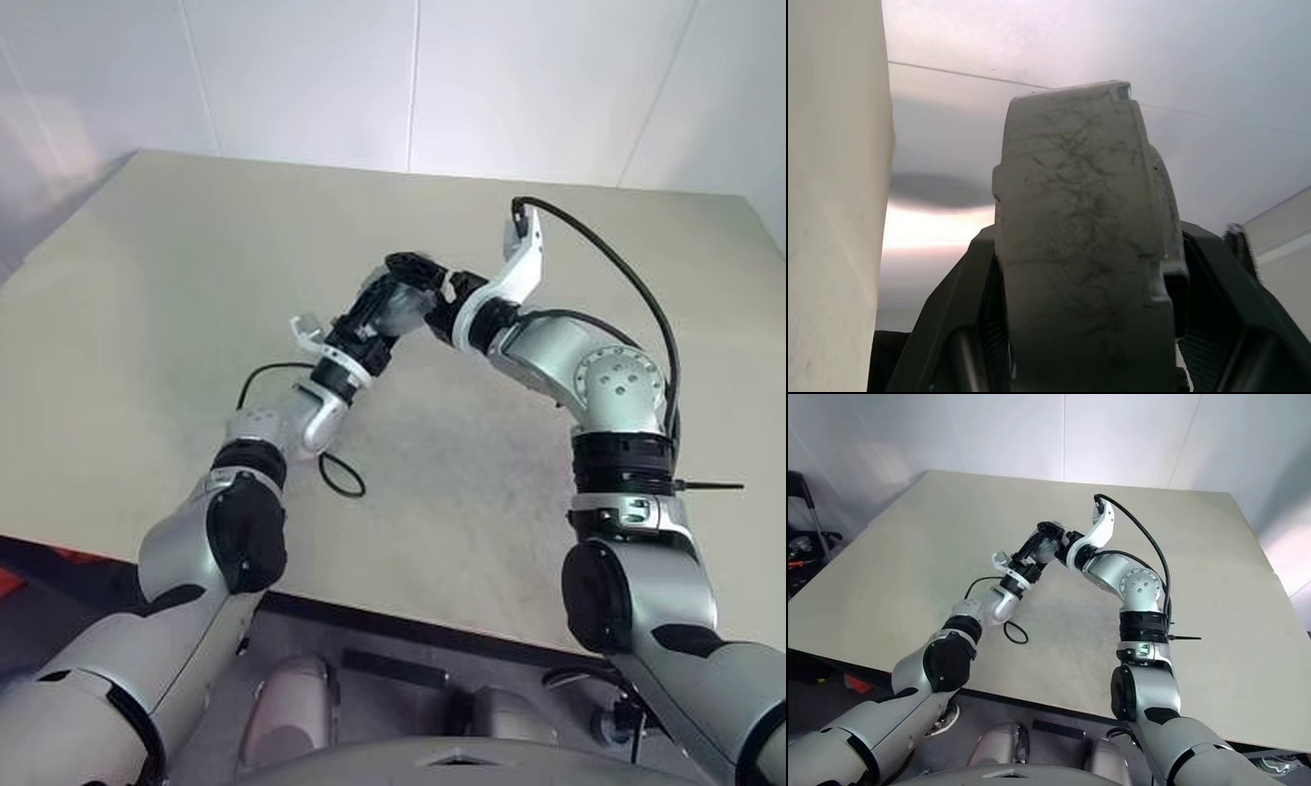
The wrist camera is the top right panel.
**I want to know how far the point at (1094, 89) is from the motor housing at pixel (1078, 236).
A: 17 millimetres
B: 26 millimetres
C: 11 millimetres
D: 40 millimetres**
D

**Please give distance of the point at (1012, 282) from the point at (1200, 346).
A: 42 millimetres
B: 21 millimetres**
A

**Can you tell how far the motor housing at pixel (1078, 236) is from the camera?
A: 128 millimetres
B: 61 millimetres**
B

